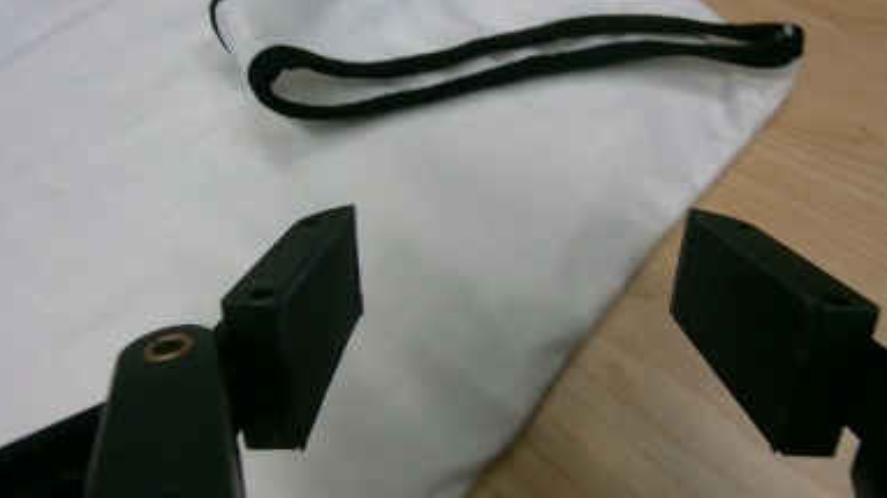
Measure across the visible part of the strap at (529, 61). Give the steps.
True size ≈ 19.1 cm
Opposite edges: (251, 87), (802, 36)
Apparent size = √((802 - 251)² + (87 - 36)²) = 553 px
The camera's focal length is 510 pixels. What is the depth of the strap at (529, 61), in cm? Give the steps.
Distance from the camera = focal length · true size / apparent size = 510 · 19.1 / 553 = 17.6 cm
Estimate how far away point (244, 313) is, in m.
0.07
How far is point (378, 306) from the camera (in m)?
0.13
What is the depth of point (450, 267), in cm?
13.7
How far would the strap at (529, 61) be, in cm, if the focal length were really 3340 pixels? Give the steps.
Distance from the camera = focal length · true size / apparent size = 3340 · 19.1 / 553 = 115.4 cm
